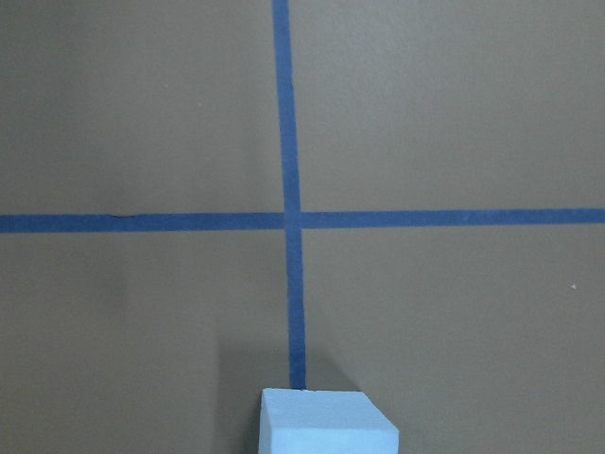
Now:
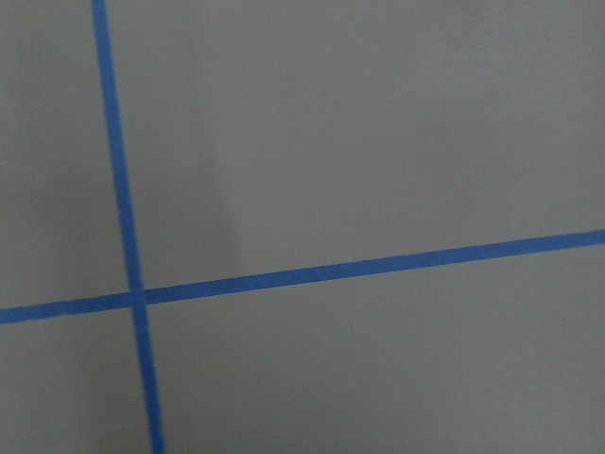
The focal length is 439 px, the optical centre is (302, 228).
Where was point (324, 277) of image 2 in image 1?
out of view
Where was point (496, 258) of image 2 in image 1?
[10, 234]
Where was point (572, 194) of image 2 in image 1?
[122, 167]
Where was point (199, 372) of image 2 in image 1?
out of view
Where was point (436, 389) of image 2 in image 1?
out of view
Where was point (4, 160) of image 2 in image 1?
out of view
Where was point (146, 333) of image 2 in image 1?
out of view
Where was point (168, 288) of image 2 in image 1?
out of view
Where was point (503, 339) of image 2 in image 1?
[2, 336]
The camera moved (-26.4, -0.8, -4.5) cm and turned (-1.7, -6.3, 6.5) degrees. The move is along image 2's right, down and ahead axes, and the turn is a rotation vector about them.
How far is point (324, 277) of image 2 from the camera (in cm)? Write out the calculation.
Match in image 1: out of view, so can't triangulate
Estimated depth ≈ 29.8 cm
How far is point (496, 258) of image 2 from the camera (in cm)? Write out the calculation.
Match in image 1: (10, 234)
Lens distortion: small
Without the rotation = (10, 234) rotated by (1.7, 6.3, -6.5) degrees = (77, 249)
Parallax in x = 77 - 496 = -419 px
Pixels from centre = 77 - 302 = -225 px
Depth = (focal length * move right - pixels from centre * move ahead) / parallax = (439 * (-26.4) - (-225) * (-4.5)) / (-419) = (-11589.6 - 1012.5) / (-419) = -12602.1 / (-419) = 30.1 cm
